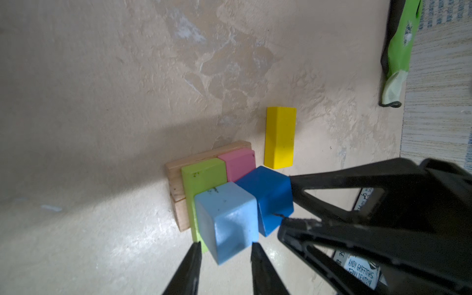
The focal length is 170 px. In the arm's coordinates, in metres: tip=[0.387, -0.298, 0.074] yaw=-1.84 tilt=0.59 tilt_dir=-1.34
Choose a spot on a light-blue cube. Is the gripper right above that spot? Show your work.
Light-blue cube: at (227, 217)
Spot straight below the gripper: (225, 238)
Error right in the picture: about 0.002 m
Error up in the picture: about 0.013 m
Picture right, in the arm's axes = (cos(yaw), sin(yaw)) = (cos(-1.84), sin(-1.84)) = (-0.266, -0.964)
Picture up, in the arm's axes = (-sin(yaw), cos(yaw)) = (0.964, -0.266)
Move = error right * picture right + error up * picture up = 0.002 * (-0.266, -0.964) + 0.013 * (0.964, -0.266) = (0.012, -0.005) m
Goal = tip + move = (0.387, -0.298) + (0.012, -0.005) = (0.399, -0.303) m
Distance to move = sqrt(0.012^2 + (-0.005)^2) = 0.013 m
Lined up (within 0.02 m)? 0.013 < 0.02, so yes
